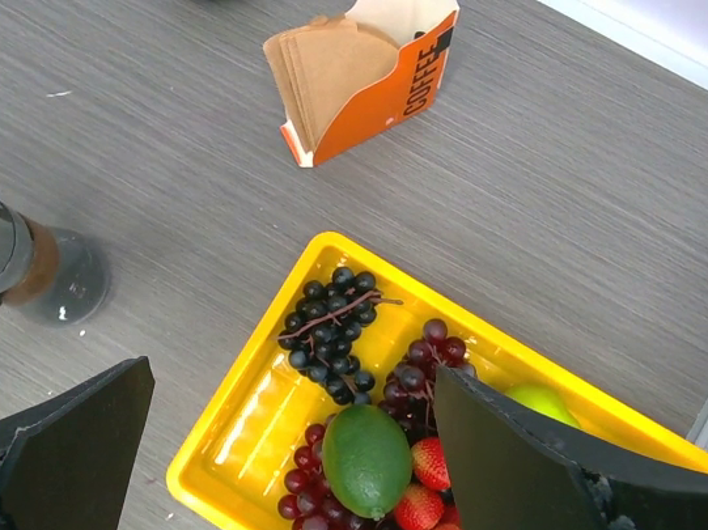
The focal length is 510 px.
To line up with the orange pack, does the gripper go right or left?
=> right
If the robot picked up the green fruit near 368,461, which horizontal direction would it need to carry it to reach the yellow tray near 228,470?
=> left
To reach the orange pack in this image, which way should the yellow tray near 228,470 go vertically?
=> up
